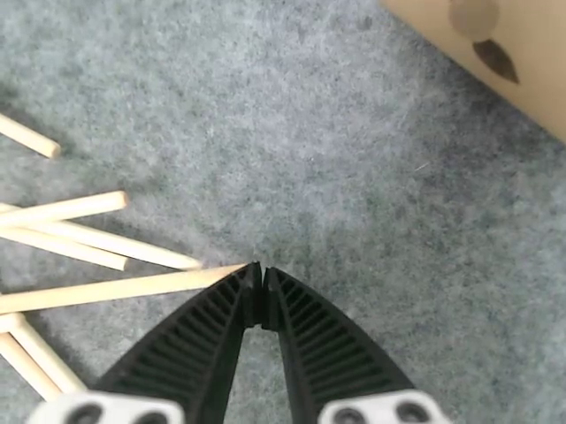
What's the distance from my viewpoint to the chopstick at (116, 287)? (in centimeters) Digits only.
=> 13.2
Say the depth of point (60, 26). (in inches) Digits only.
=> 5.7
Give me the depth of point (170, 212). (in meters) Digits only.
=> 0.138
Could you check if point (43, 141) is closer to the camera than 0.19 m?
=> Yes.
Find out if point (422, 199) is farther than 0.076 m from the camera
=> Yes.
